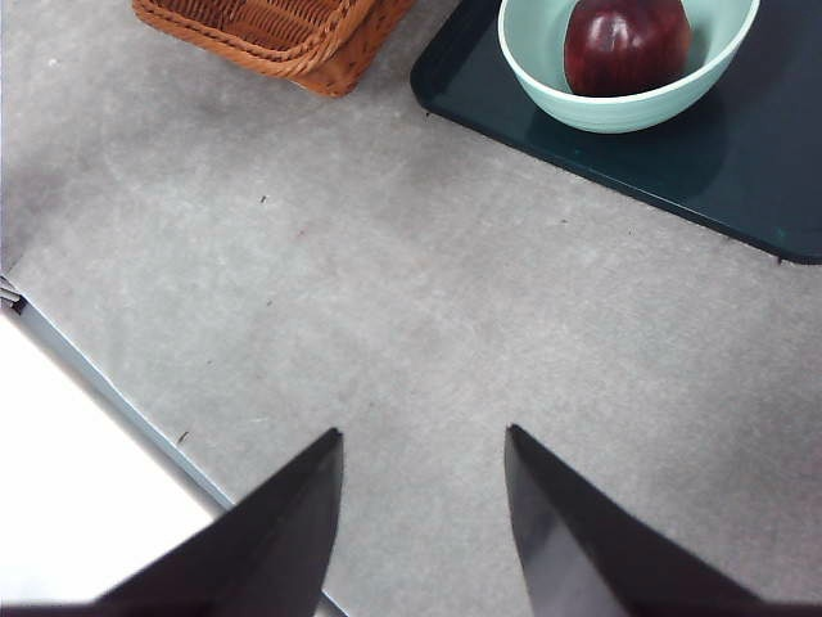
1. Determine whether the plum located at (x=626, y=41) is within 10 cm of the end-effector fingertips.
no
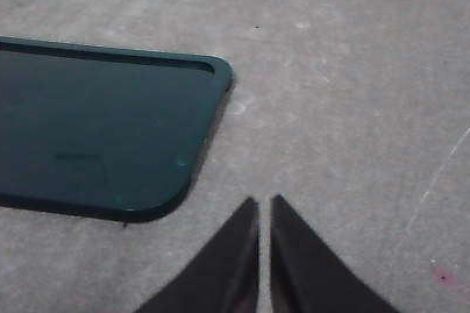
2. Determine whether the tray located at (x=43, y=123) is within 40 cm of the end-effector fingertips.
yes
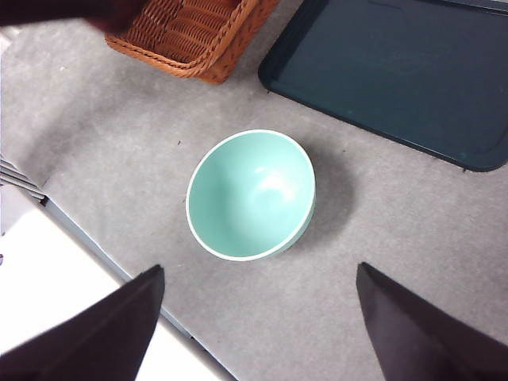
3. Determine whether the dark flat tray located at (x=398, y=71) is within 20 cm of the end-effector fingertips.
no
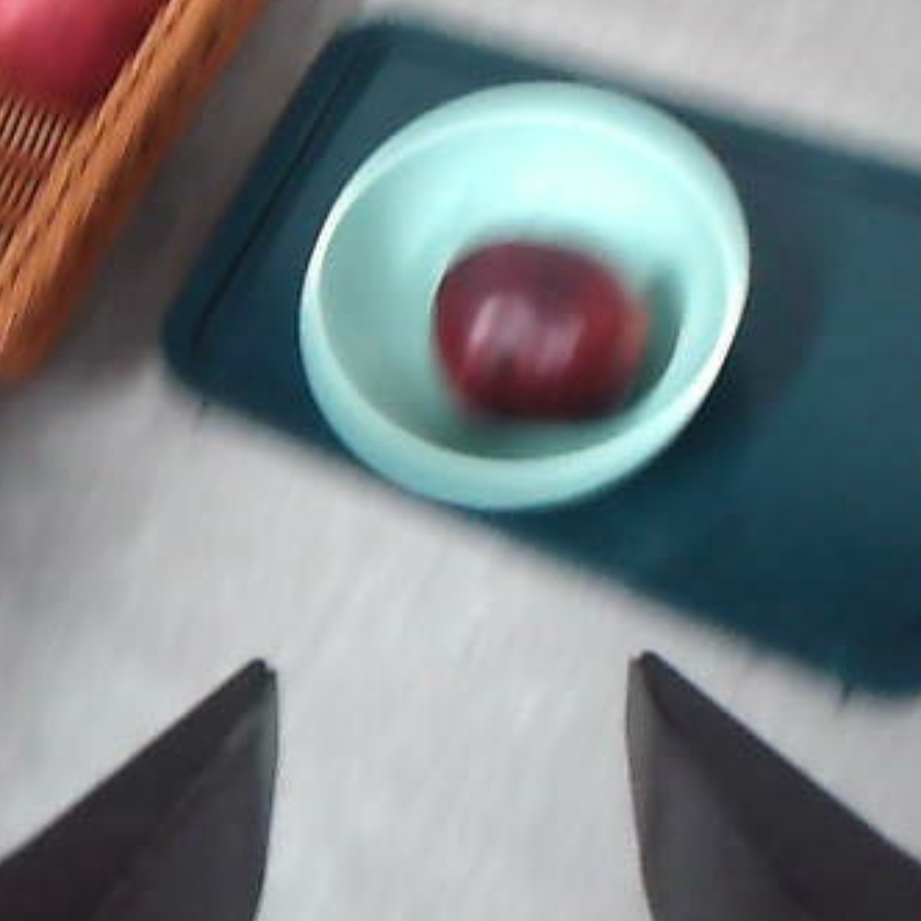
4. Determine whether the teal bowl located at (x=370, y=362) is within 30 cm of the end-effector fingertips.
yes
